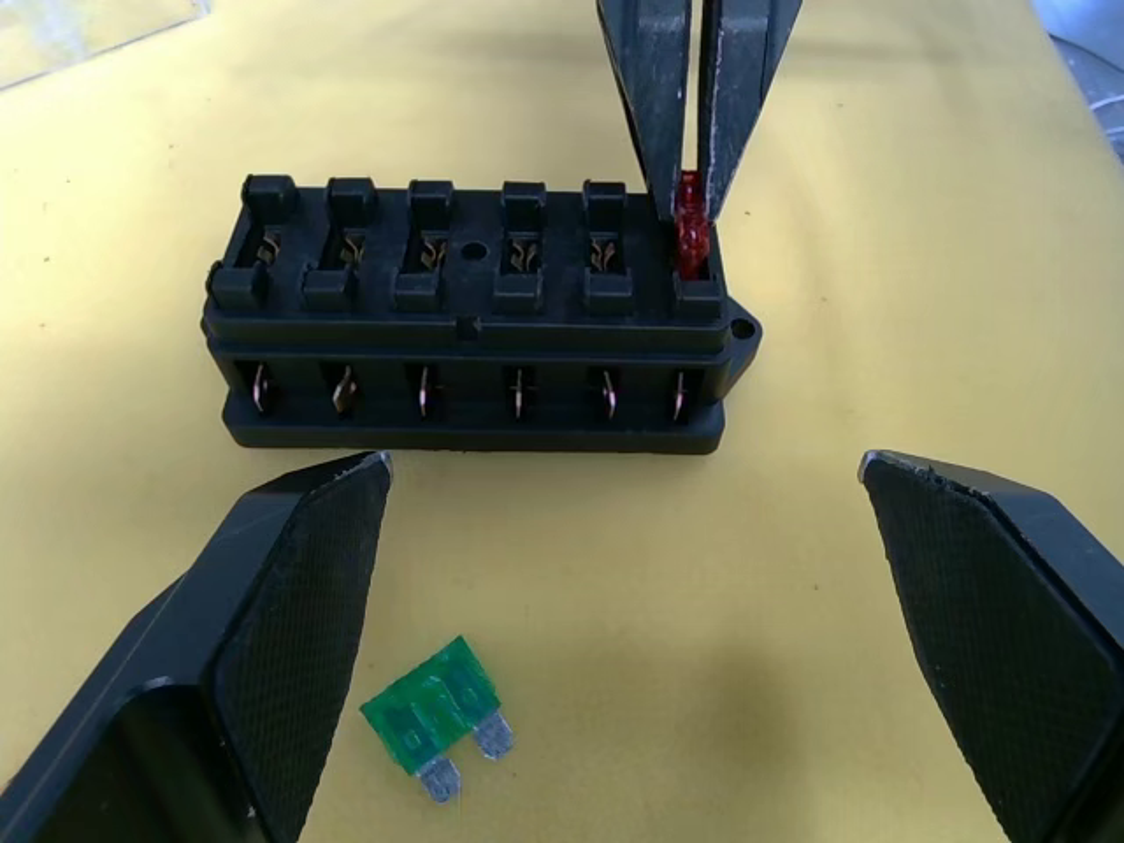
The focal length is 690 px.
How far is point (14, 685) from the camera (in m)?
0.111
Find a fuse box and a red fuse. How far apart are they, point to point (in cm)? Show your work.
Fuse box: at (471, 317), depth ≈ 12.0 cm
Red fuse: at (691, 223), depth ≈ 12.1 cm
Difference across the image ≈ 4.2 cm
Depth difference = 12.1 − 12.0 = 0.1 cm
Distance = √(difference across the image² + depth difference²) = √(4.2² + 0.1²) = 4.2 cm
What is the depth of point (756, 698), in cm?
10.9
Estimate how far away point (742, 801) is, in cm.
10.1
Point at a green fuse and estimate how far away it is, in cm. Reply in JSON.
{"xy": [439, 715], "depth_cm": 10.2}
